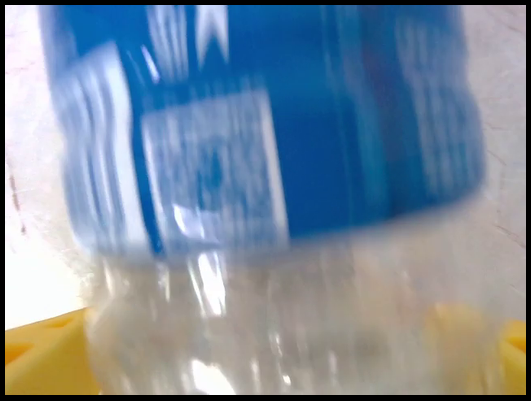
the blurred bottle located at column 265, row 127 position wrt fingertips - Left 0.000m, then up 0.051m, then forward 0.024m.
